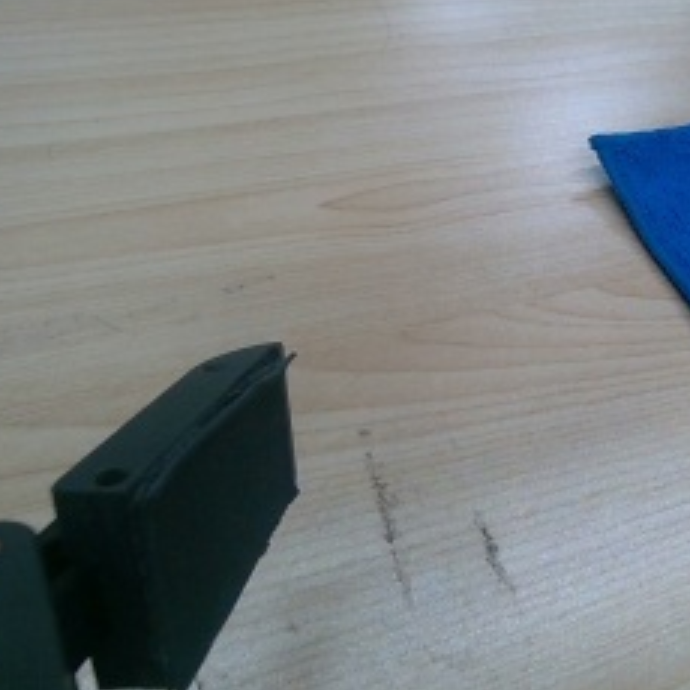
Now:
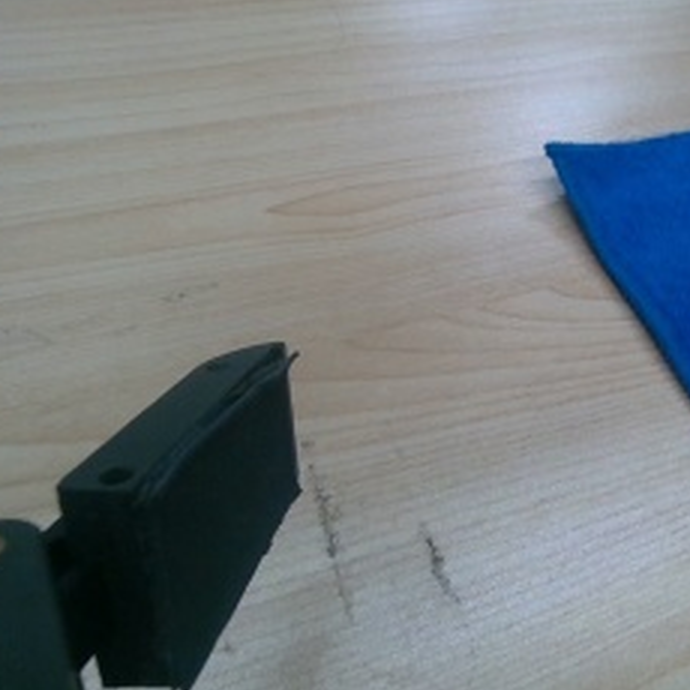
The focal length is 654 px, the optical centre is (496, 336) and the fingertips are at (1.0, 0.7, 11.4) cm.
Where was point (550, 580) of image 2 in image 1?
[602, 571]
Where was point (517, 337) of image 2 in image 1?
[566, 333]
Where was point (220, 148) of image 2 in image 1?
[274, 144]
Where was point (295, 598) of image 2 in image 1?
[355, 582]
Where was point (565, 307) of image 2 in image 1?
[612, 305]
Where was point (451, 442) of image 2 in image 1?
[504, 434]
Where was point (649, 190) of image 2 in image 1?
out of view
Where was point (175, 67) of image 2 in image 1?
[229, 65]
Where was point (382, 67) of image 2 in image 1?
[430, 67]
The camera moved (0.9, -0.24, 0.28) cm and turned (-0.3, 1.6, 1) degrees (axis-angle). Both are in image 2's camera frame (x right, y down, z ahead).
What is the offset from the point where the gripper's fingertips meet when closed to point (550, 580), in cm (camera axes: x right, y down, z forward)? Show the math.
Same point in image 1: (602, 571)
Lens distortion: small
Without the rotation = (602, 571) rotated by (0.3, -1.6, -1) degrees = (587, 564)
Parallax in x = 587 - 550 = 37 px
Pixels from centre = 587 - 496 = 91 px
Depth = (focal length * move right - pixels from centre * move ahead) / parallax = (654 * 0.9 - 91 * 0.28) / 37 = (588.6 - 25.48) / 37 = 563.12 / 37 = 15.2 cm
Right of the camera = (x - centre x) * depth / focal length = (550 - 496) * 15.2 / 654 = 1.3 cm
Down from the camera = (y - centre y) * depth / focal length = (580 - 336) * 15.2 / 654 = 5.7 cm
From the fingertips = (right, down, depth) - fingertips = (1.3, 5.7, 15.2) - (1.0, 0.7, 11.4) = (0.3, 5.0, 3.8) cm
Is that point where the fingertips would close? no
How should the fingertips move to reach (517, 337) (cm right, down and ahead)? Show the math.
Same point in image 1: (566, 333)
Lens distortion: small
Without the rotation = (566, 333) rotated by (0.3, -1.6, -1) degrees = (547, 329)
Parallax in x = 547 - 517 = 30 px
Pixels from centre = 547 - 496 = 51 px
Depth = (focal length * move right - pixels from centre * move ahead) / parallax = (654 * 0.9 - 51 * 0.28) / 30 = (588.6 - 14.28) / 30 = 574.32 / 30 = 19.1 cm
Right of the camera = (x - centre x) * depth / focal length = (517 - 496) * 19.1 / 654 = 0.6 cm
Down from the camera = (y - centre y) * depth / focal length = (337 - 336) * 19.1 / 654 = 0.0 cm
From the fingertips = (right, down, depth) - fingertips = (0.6, 0.0, 19.1) - (1.0, 0.7, 11.4) = (-0.4, -0.7, 7.7) cm
Is that point where the fingertips would close? no
